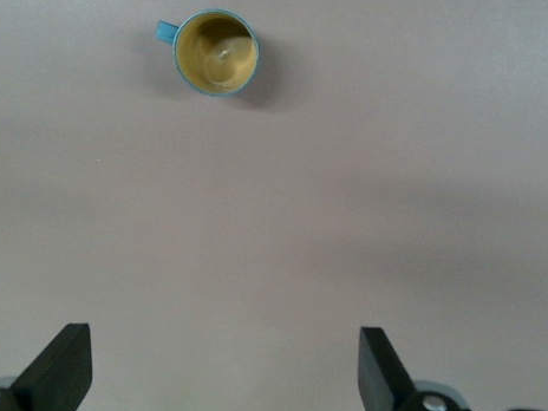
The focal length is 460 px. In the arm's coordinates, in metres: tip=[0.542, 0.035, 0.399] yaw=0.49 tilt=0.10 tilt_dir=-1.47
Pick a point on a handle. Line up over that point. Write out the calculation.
Handle: at (165, 30)
Where the gripper would land: (259, 149)
Error right in the picture ≈ -0.089 m
Error up in the picture ≈ 0.135 m
Picture right, in the arm's axes = (cos(yaw), sin(yaw)) = (cos(0.49), sin(0.49)) = (0.882, 0.471)
Picture up, in the arm's axes = (-sin(yaw), cos(yaw)) = (-0.471, 0.882)
Move = error right · picture right + error up · picture up = -0.089 · (0.882, 0.471) + 0.135 · (-0.471, 0.882) = (-0.142, 0.077) m
Goal = tip + move = (0.542, 0.035) + (-0.142, 0.077) = (0.400, 0.112) m
Distance to move = √((-0.142)² + 0.077²) = 0.162 m
Lined up before the move (within 0.02 m)? 0.162 ≥ 0.02, so no
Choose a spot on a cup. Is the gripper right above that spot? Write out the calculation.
Cup: at (215, 45)
Where the gripper would land: (259, 149)
Error right in the picture ≈ -0.050 m
Error up in the picture ≈ 0.124 m
Picture right, in the arm's axes = (cos(yaw), sin(yaw)) = (cos(0.49), sin(0.49)) = (0.882, 0.471)
Picture up, in the arm's axes = (-sin(yaw), cos(yaw)) = (-0.471, 0.882)
Move = error right · picture right + error up · picture up = -0.050 · (0.882, 0.471) + 0.124 · (-0.471, 0.882) = (-0.103, 0.086) m
Goal = tip + move = (0.542, 0.035) + (-0.103, 0.086) = (0.439, 0.121) m
Distance to move = √((-0.103)² + 0.086²) = 0.134 m
Lined up (within 0.02 m)? 0.134 ≥ 0.02, so no
